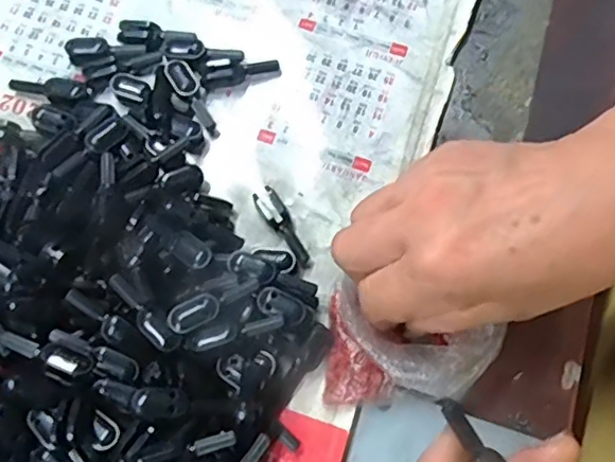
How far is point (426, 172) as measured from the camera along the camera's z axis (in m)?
0.250

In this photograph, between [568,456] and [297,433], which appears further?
[297,433]

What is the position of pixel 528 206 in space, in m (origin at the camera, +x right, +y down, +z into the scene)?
(0.081, -0.009, 0.223)

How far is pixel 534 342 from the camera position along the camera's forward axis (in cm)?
29.6

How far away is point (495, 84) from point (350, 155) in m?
0.091

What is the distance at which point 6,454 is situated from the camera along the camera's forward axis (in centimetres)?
27.1

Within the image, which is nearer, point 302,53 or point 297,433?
point 297,433

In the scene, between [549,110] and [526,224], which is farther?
[549,110]

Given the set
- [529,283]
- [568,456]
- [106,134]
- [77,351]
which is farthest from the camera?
[106,134]

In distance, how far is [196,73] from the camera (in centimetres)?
33.2

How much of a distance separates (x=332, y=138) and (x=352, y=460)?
0.531 ft

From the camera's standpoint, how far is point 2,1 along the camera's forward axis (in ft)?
1.164

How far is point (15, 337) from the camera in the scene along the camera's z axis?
27.5 cm

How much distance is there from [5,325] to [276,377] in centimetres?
12.5

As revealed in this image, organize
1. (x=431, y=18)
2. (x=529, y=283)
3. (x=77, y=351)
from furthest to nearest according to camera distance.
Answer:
1. (x=431, y=18)
2. (x=77, y=351)
3. (x=529, y=283)

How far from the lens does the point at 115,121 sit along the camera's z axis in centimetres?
31.5

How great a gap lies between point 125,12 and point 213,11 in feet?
0.165

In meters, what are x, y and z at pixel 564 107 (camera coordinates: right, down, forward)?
(0.137, -0.066, 0.327)

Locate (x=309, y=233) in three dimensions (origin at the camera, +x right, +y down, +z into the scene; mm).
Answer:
(1, 1, 313)

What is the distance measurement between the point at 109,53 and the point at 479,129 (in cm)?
20.4

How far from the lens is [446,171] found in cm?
24.1

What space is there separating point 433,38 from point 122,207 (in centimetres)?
19.1

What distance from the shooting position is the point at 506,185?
230 millimetres
